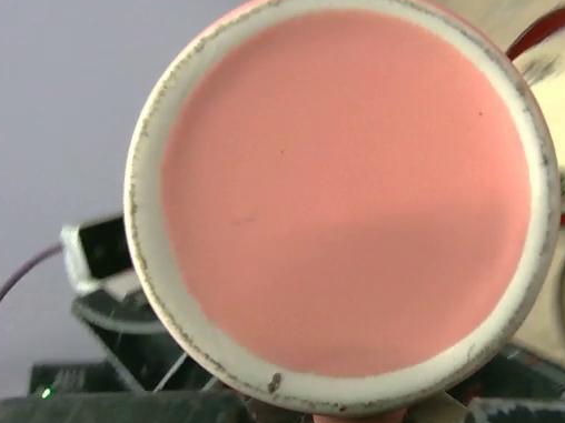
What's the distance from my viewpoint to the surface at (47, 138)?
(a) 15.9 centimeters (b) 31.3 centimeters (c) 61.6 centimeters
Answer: c
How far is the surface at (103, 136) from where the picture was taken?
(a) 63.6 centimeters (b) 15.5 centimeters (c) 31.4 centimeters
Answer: a
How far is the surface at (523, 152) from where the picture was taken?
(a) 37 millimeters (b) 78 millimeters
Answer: b
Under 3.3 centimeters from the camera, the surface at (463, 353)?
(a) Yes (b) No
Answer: b
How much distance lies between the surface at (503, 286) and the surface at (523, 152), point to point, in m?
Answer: 0.023 meters
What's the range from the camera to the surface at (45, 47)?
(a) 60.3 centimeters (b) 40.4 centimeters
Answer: a
